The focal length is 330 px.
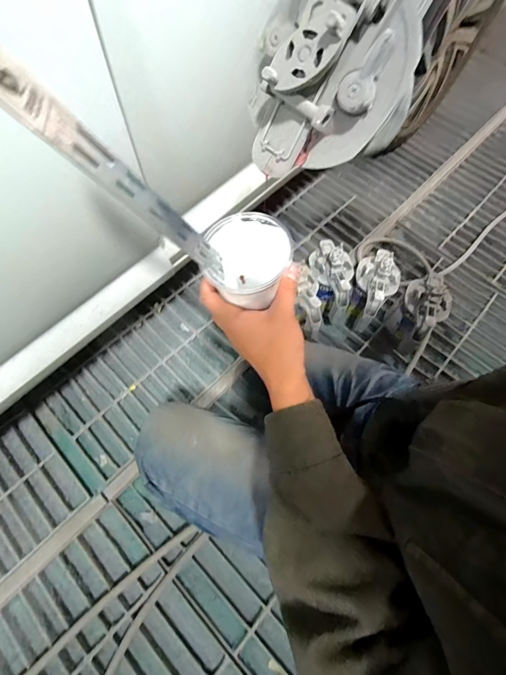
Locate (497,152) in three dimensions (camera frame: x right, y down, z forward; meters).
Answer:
(0.914, -0.697, 1.248)

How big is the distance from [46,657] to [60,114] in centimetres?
88.5

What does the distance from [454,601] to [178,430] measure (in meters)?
0.336

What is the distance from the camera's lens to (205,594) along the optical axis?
667 millimetres

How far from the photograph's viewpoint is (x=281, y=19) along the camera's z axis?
0.204 meters

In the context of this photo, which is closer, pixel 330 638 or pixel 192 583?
pixel 330 638

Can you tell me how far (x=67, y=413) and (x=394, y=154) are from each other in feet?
4.473

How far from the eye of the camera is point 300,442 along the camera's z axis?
0.973 feet

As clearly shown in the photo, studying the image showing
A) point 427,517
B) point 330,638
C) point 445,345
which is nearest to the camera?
point 330,638

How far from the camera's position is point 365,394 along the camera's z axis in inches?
22.45

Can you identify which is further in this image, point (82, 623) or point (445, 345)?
point (445, 345)

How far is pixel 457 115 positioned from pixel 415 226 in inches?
23.98

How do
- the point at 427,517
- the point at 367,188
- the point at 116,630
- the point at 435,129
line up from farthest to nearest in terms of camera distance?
1. the point at 435,129
2. the point at 367,188
3. the point at 116,630
4. the point at 427,517

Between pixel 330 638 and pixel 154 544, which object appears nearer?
pixel 330 638

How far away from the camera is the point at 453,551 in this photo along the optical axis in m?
0.235

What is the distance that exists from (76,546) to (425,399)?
0.736 metres

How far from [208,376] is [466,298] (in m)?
0.797

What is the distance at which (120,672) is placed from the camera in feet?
2.026

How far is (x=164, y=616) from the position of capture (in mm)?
657

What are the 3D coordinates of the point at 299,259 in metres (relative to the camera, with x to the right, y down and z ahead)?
(0.144, -0.250, 1.044)

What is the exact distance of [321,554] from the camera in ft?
0.884

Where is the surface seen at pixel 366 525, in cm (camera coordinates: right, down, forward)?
(9.9, 16.5, 30.0)

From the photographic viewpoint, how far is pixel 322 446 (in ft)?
0.970
